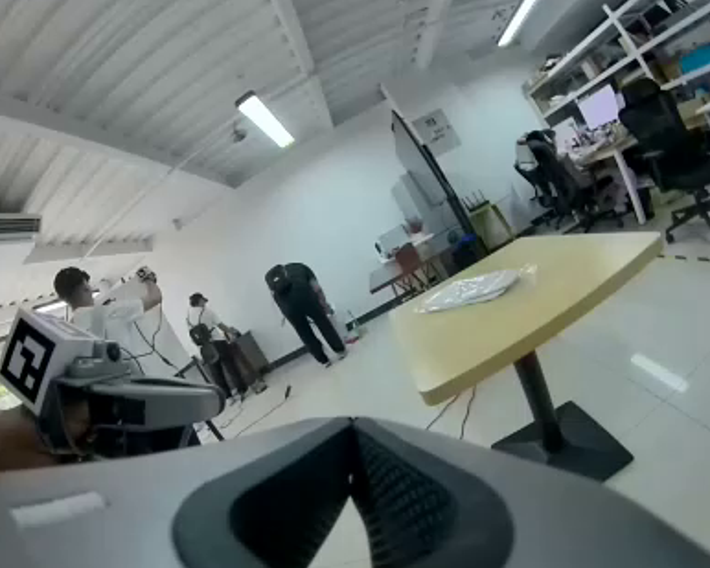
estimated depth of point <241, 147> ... 3.26 metres
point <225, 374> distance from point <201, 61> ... 3.55 metres
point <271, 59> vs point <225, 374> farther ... Point <225, 374>
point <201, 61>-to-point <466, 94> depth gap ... 1.64 metres
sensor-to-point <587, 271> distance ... 0.48 metres
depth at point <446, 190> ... 1.73 metres
